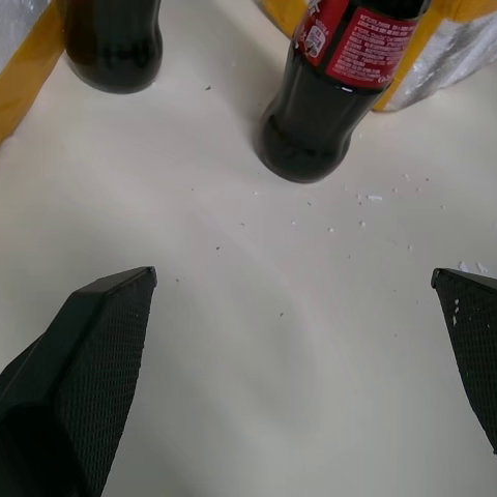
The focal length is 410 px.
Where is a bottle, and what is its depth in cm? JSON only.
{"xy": [348, 46], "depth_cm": 17.4}
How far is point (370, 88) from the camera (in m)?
0.190
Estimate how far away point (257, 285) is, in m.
0.217
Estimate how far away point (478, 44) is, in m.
0.310
